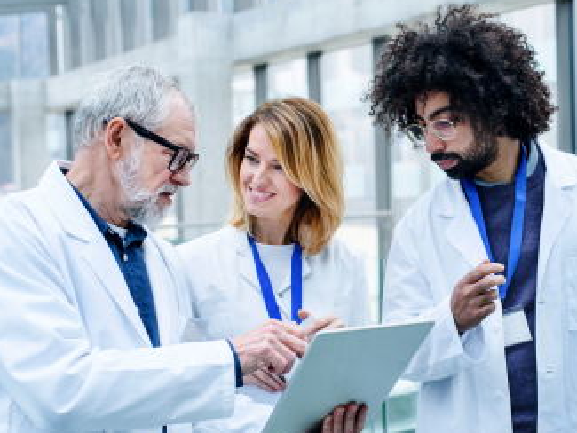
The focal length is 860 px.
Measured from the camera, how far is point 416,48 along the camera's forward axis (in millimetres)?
2275

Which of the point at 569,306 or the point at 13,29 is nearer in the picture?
the point at 569,306

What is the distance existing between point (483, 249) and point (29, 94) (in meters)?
15.2

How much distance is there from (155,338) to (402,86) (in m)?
0.96

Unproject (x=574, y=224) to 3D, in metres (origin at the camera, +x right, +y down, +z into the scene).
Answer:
(0.67, 0.02, 1.98)

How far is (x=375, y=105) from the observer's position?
2427mm

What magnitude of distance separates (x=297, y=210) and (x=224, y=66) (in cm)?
842

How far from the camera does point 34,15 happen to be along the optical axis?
1712 cm

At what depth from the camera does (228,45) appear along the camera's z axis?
1046cm

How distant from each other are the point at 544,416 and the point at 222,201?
8746 millimetres

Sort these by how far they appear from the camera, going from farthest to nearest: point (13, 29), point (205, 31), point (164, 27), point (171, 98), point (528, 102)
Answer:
point (13, 29), point (164, 27), point (205, 31), point (528, 102), point (171, 98)

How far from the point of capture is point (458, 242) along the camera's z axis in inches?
80.9

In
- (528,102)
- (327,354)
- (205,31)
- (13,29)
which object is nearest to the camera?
(327,354)

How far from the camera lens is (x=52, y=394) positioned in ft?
4.84

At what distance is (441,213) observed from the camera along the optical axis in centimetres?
212

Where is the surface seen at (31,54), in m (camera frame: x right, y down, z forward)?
(-4.86, -3.09, 17.18)

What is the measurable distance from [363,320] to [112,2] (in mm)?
14034

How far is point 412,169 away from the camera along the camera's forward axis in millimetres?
8366

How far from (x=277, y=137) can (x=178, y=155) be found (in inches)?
15.0

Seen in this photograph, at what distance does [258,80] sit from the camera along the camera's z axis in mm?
10765

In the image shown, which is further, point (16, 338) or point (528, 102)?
point (528, 102)

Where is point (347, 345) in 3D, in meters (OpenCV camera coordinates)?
(0.10, 0.21, 1.43)
